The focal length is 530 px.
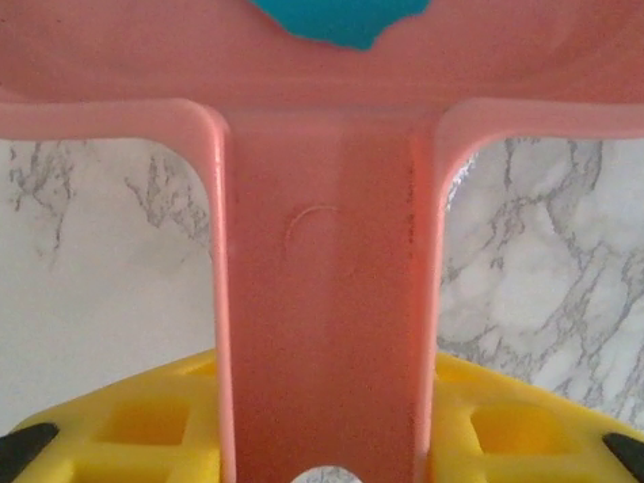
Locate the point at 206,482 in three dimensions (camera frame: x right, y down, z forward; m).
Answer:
(-0.013, 0.027, 0.062)

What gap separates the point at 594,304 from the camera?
0.155 meters

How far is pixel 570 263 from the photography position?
0.481 feet

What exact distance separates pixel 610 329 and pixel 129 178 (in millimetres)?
143

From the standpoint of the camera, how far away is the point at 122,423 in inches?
2.98

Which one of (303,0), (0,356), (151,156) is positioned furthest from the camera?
(0,356)

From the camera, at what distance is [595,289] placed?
0.499 feet

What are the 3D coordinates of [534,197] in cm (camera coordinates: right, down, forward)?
(5.5, -1.1, 13.5)

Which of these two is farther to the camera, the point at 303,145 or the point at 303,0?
the point at 303,0

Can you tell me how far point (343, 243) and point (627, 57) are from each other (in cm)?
5.7

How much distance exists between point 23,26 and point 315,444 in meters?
0.079

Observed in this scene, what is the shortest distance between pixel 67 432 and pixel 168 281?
66mm

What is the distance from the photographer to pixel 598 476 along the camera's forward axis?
0.063 metres

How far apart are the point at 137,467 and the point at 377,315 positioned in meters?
0.034

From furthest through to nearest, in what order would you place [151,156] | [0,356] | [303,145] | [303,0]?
[0,356] > [151,156] > [303,0] > [303,145]

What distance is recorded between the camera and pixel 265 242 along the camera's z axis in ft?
0.202

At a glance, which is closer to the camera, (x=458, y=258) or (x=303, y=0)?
(x=303, y=0)

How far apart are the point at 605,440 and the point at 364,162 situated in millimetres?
48

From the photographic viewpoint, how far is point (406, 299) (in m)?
0.062

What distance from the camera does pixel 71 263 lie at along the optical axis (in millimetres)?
130

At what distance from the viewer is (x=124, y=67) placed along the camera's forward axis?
3.45 inches

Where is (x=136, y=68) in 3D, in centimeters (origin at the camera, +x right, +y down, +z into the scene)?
(-3.1, -2.9, 8.8)
